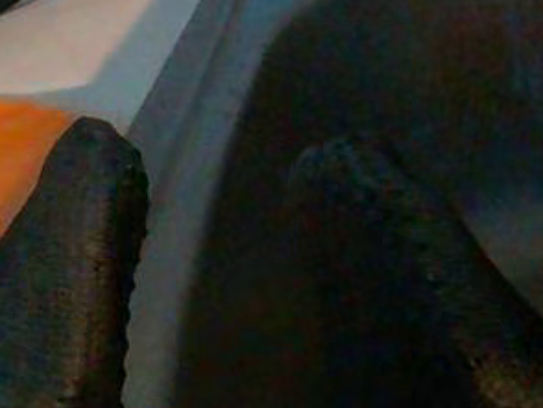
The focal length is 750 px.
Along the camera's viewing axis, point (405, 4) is 11.4 in out.
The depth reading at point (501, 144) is 12.6 in.
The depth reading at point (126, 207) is 3.2 in.
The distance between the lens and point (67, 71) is 11.2 in.
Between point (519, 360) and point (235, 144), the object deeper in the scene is point (235, 144).
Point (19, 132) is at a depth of 8.6 in.
